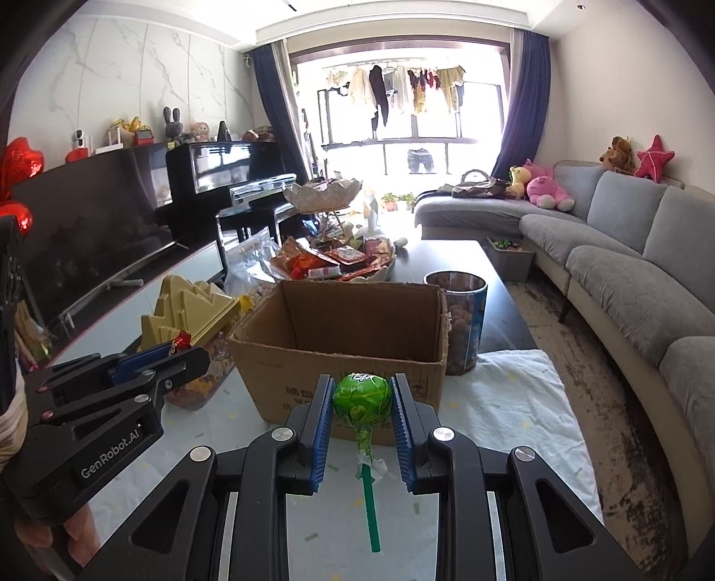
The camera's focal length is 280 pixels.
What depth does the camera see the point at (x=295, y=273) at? 58.7 centimeters.
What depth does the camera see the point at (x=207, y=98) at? 161.2 centimeters.
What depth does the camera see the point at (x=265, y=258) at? 66.6 centimeters.
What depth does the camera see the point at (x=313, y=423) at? 8.2 centimeters.
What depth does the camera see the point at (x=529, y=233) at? 140.2 centimeters.
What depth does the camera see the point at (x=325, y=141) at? 370.9 centimeters.
